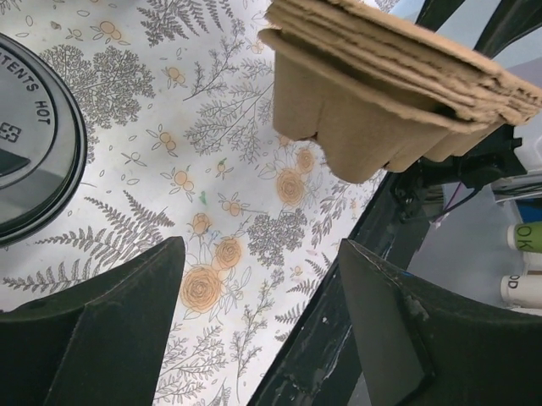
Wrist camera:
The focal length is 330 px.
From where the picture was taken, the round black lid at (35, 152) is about 5.0 in away.
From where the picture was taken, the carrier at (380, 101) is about 4.5 in away.
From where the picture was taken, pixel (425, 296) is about 3.3 in away.
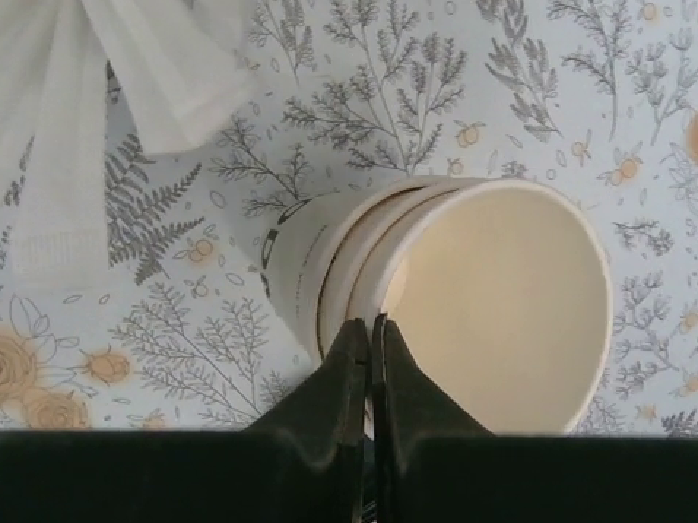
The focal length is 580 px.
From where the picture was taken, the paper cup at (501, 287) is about 8.0 in away.
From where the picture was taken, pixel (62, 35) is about 5.3 in away.
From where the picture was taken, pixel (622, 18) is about 12.9 in away.
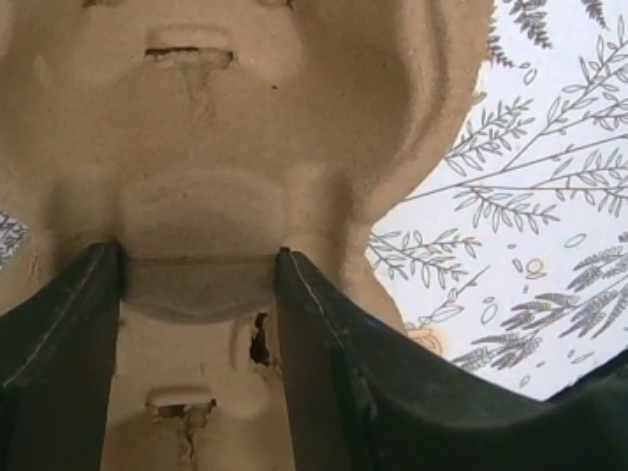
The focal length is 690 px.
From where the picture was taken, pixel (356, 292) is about 6.2 in away.
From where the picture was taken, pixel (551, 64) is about 8.8 in away.
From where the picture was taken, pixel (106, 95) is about 6.0 in away.
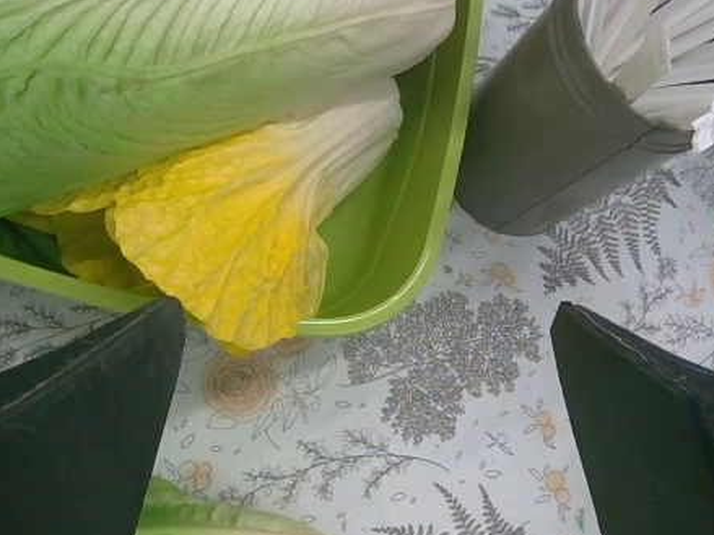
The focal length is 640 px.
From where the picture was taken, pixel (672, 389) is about 3.6 in away.
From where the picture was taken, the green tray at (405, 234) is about 13.4 in away.
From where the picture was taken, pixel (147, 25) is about 8.9 in away.
